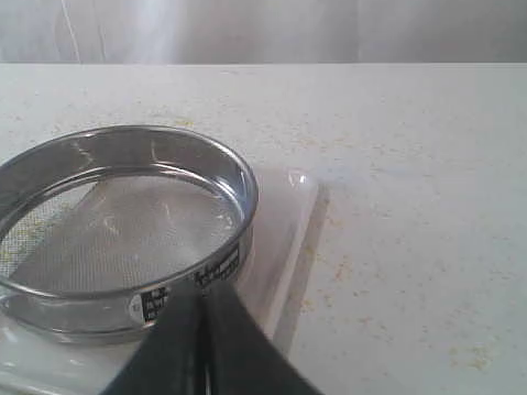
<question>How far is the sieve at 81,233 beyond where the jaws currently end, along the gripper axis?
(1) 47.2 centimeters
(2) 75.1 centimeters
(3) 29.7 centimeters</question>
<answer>3</answer>
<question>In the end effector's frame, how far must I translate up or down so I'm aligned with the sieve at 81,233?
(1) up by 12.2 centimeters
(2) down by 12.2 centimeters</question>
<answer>2</answer>
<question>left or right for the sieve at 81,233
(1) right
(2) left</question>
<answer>2</answer>
